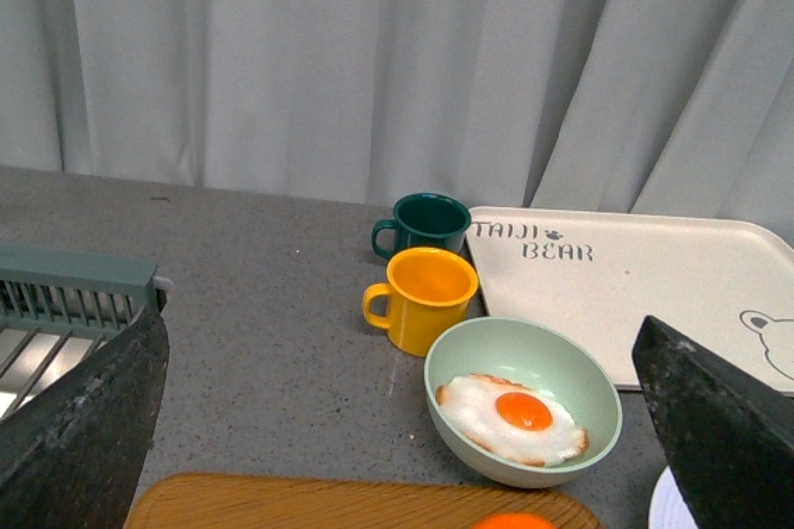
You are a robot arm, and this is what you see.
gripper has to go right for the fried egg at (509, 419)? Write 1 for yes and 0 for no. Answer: 1
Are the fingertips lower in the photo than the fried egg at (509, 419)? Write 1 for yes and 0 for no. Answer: 0
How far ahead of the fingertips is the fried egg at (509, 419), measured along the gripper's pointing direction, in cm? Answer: 19.8
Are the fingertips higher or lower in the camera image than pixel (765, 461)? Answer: higher
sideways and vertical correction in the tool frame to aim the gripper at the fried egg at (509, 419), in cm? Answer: right by 10.7, then down by 24.9
